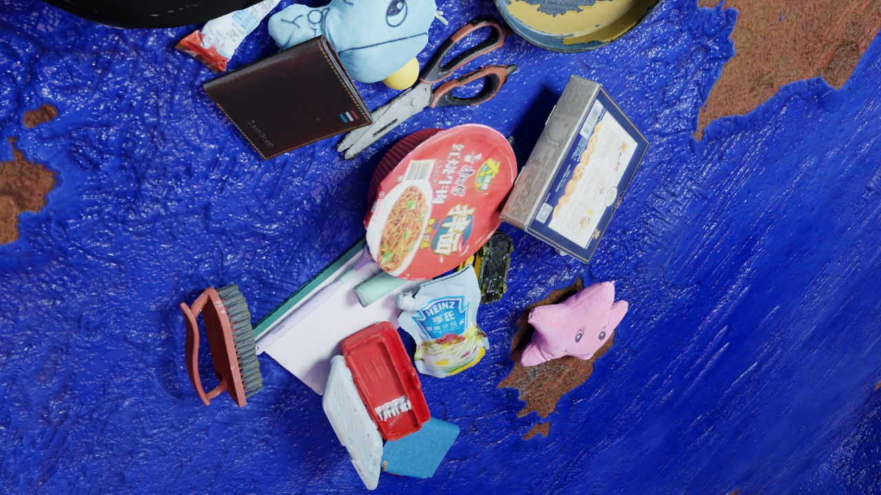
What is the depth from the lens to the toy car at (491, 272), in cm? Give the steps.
Opposite edges: (497, 231), (486, 304)
Real span across the view ≈ 9.7 cm
Apparent span = √((497 - 486)² + (304 - 231)²) = 74 px
Focal length ≈ 630 px
Depth = focal length · real span / apparent span = 630 · 9.7 / 74 = 82.6 cm
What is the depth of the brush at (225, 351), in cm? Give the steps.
Opposite edges: (216, 289), (238, 406)
Real span across the view ≈ 12.8 cm
Apparent span = √((238 - 216)² + (406 - 289)²) = 119 px
Depth = focal length · real span / apparent span = 630 · 12.8 / 119 = 67.8 cm
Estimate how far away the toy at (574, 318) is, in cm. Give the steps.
Opposite edges: (521, 354), (626, 311)
Real span across the view ≈ 17.1 cm
Apparent span = √((626 - 521)² + (354 - 311)²) = 113 px
Depth = focal length · real span / apparent span = 630 · 17.1 / 113 = 95.3 cm
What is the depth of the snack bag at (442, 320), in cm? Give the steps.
Opposite edges: (430, 281), (465, 369)
Real span across the view ≈ 12.5 cm
Apparent span = √((465 - 430)² + (369 - 281)²) = 95 px
Depth = focal length · real span / apparent span = 630 · 12.5 / 95 = 82.9 cm
